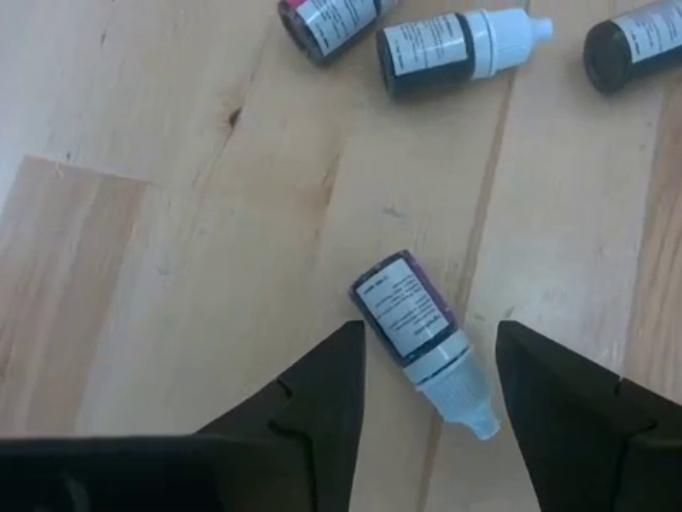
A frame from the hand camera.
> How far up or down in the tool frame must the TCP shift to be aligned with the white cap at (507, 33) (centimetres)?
up 6.9
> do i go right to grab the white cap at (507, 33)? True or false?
true
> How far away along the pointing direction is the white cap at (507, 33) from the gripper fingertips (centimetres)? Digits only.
3.9
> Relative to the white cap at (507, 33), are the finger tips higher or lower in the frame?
lower
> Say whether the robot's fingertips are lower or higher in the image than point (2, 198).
lower
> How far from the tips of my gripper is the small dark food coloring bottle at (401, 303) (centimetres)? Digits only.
1.1
